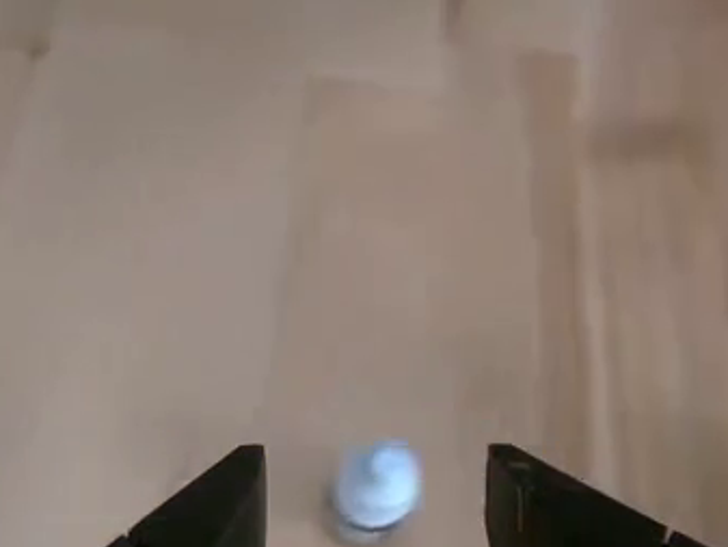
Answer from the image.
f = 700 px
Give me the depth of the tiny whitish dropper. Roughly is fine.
Around 14 centimetres
